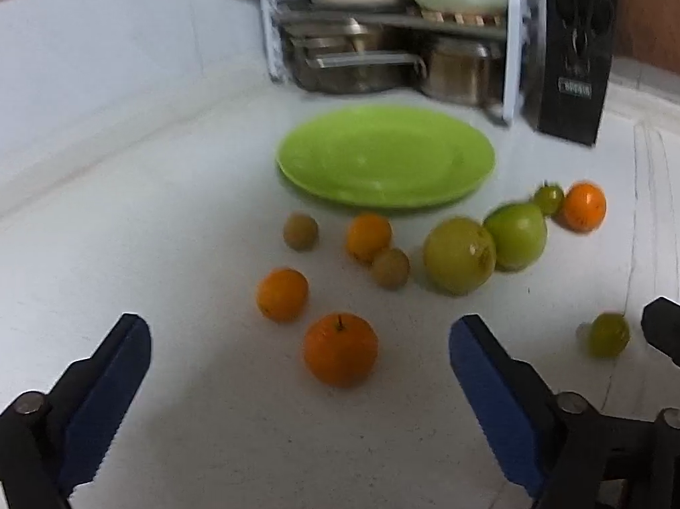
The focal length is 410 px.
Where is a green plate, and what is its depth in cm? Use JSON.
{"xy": [362, 155], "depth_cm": 42.8}
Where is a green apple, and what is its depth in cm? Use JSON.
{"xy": [459, 248], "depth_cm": 23.4}
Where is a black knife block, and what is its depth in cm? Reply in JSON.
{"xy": [581, 13], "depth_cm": 33.1}
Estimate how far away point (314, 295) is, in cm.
27.6
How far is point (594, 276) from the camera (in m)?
0.247
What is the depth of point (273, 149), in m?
0.479
